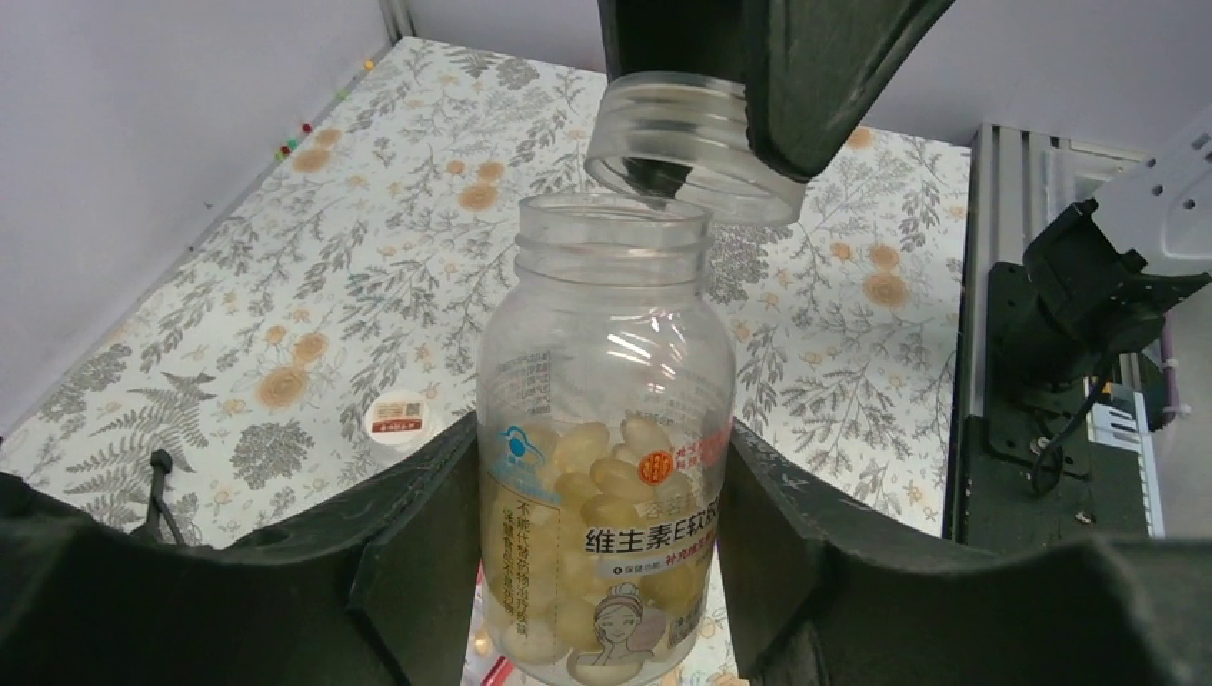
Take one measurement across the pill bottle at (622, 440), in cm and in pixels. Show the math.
Physical size ~ 4.5 cm
Opposite edges: (479, 440), (726, 440)
Size in the image = 726 - 479 = 247 px
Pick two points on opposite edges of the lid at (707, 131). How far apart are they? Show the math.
Physical size ~ 1.9 cm
Opposite edges: (687, 200), (723, 80)
Size in the image = sqrt((723 - 687)**2 + (200 - 80)**2) = 125 px
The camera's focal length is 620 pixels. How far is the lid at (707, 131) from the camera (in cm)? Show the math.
Depth = focal length * physical size / size in the image = 620 * 1.9 / 125 = 9.4 cm
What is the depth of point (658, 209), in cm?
9.7
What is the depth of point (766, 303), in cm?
54.8
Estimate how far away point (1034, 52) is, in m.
0.609
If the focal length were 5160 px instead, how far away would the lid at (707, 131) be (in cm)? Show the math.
Depth = focal length * physical size / size in the image = 5160 * 1.9 / 125 = 78.4 cm
